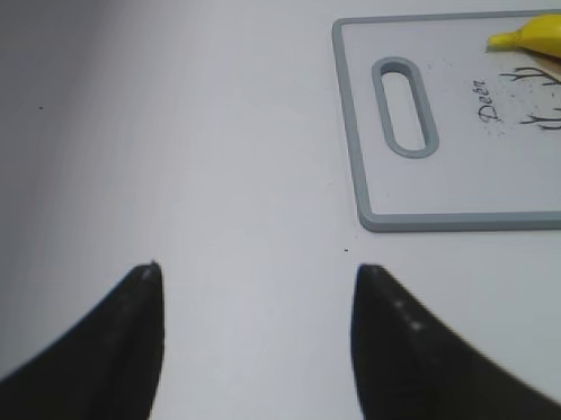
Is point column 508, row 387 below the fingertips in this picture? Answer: yes
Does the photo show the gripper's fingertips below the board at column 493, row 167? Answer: yes
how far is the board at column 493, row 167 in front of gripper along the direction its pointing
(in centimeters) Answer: about 27.9 cm
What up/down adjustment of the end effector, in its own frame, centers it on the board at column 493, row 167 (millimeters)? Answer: down by 75 mm
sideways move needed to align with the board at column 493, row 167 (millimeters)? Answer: right by 176 mm
